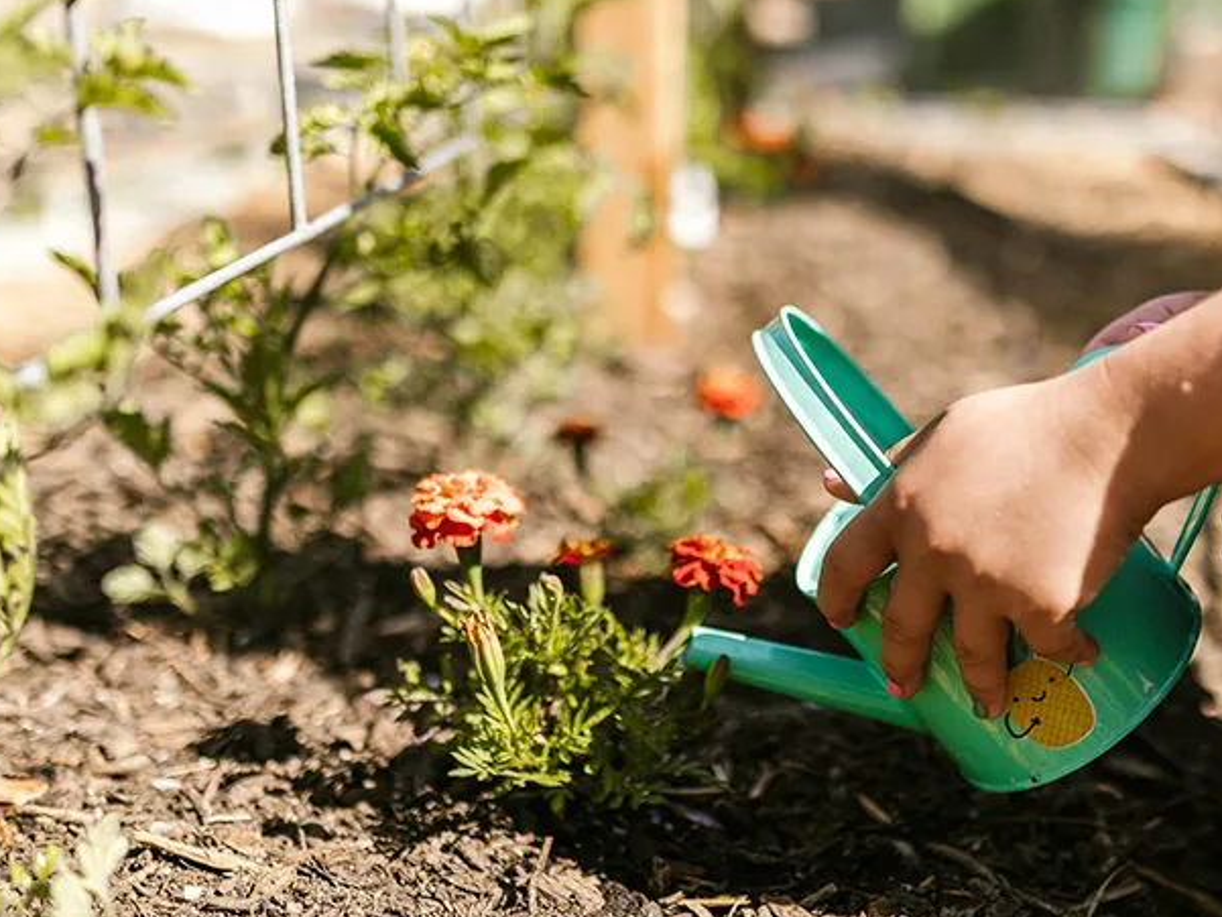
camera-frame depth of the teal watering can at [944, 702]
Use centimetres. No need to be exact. around 76 cm
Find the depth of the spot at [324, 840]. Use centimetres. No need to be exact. around 80 cm
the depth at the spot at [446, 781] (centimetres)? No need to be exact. around 84 cm
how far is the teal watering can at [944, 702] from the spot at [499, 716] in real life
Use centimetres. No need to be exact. around 15 cm
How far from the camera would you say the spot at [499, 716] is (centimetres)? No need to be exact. around 78 cm
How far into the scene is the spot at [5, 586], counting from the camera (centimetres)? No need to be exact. around 74 cm
